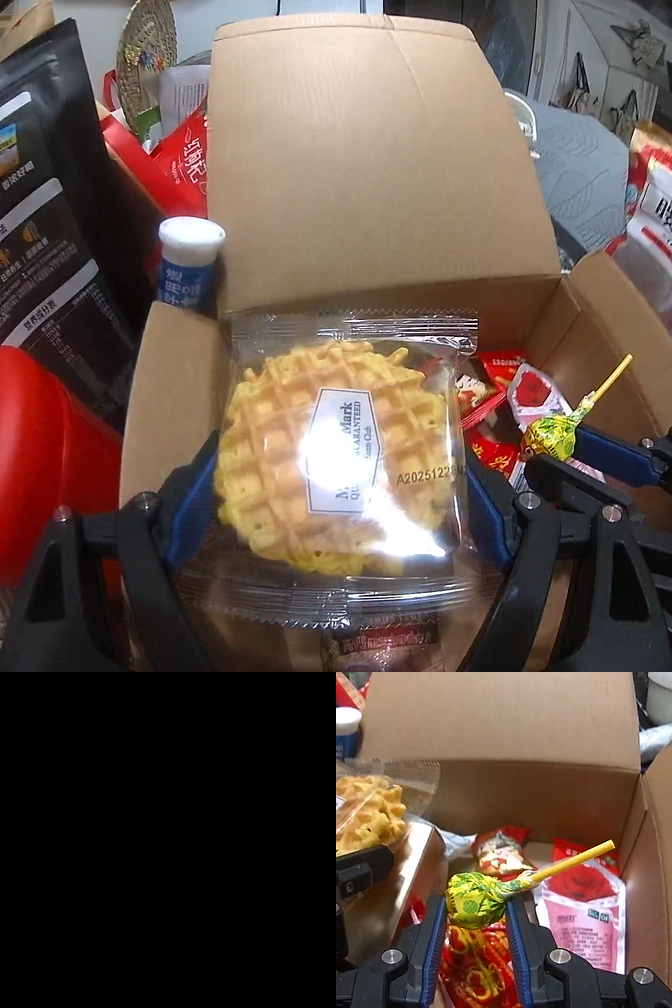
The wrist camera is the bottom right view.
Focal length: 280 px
What's the camera's distance to the surface at (552, 882)? A rough figure will do.
18 centimetres
Quick one: the yellow-green lollipop at (482, 894) or the surface at (591, 741), which is farther out from the camera?
the surface at (591, 741)
Which lies at a shorter distance from the camera: the surface at (655, 937) or the surface at (573, 806)?
the surface at (655, 937)
Range to the surface at (472, 912)? A rough figure will do.
11 centimetres
does the surface at (354, 804) exceed 30 centimetres in distance from the camera
(Y/N)
N
how far is it the yellow-green lollipop at (482, 894) to the surface at (617, 794)
A rough figure will do.
13 centimetres
Camera-to-surface at (617, 794) range? A rough figure will do.
18 centimetres
